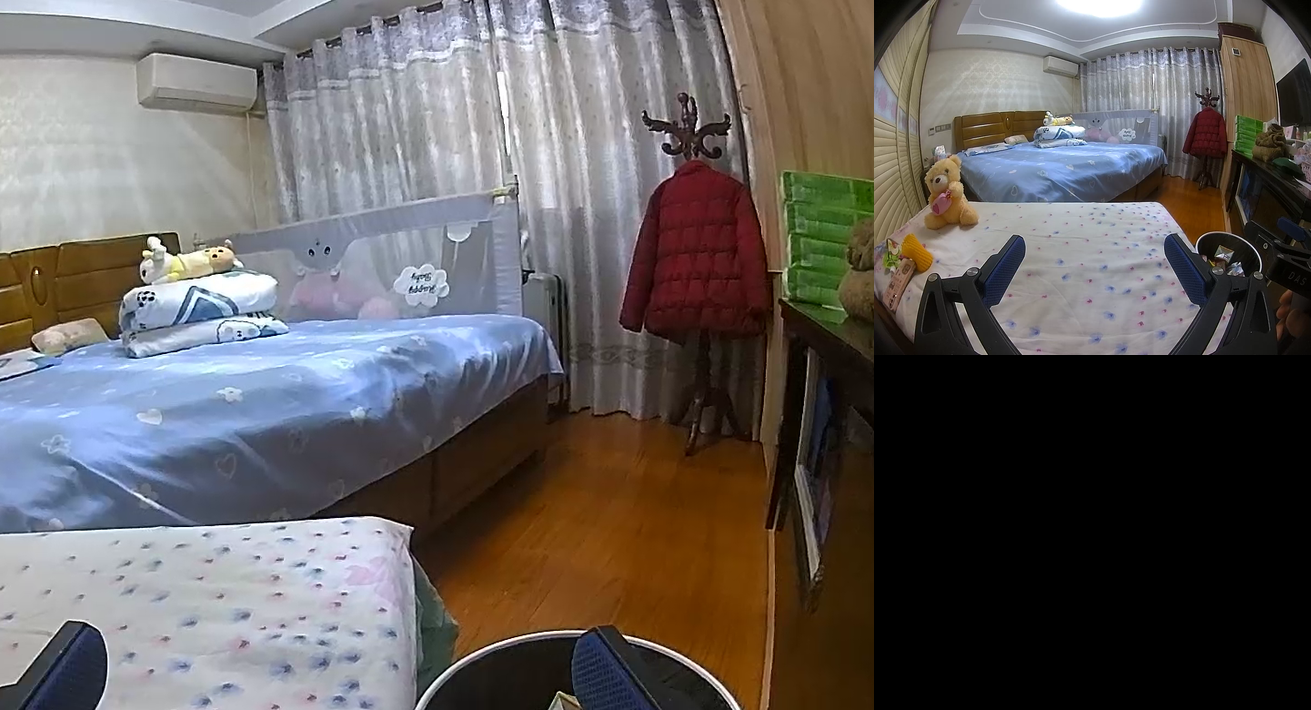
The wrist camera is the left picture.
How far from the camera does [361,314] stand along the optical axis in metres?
2.229

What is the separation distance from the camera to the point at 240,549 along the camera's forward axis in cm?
40.3

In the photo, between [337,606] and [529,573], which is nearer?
[337,606]

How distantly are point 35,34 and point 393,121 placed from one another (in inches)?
72.91

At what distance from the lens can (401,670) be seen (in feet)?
0.910

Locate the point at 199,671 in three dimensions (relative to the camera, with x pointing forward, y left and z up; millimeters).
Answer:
(256, 130, -175)

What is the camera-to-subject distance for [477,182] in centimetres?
260.5

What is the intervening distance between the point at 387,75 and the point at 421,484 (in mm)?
2356

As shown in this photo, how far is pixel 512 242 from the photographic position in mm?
1877

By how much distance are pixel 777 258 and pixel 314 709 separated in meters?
1.694

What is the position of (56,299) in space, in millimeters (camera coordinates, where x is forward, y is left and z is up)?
(2125, 1690, 328)

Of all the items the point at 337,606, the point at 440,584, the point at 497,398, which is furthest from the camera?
the point at 497,398

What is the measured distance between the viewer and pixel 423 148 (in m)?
2.719

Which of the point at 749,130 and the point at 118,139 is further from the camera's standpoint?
the point at 118,139

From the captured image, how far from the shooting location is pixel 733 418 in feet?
6.804

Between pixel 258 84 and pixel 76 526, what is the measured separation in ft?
10.668

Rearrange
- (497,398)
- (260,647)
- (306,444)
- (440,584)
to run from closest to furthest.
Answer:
1. (260,647)
2. (306,444)
3. (440,584)
4. (497,398)

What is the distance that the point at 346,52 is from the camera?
282.0 cm

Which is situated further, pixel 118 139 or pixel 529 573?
pixel 118 139

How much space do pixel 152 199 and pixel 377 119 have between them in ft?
4.125

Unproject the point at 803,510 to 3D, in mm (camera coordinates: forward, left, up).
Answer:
(777, -632, -217)

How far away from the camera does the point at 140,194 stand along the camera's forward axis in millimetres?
2550

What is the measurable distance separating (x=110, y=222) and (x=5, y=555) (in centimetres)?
251.7
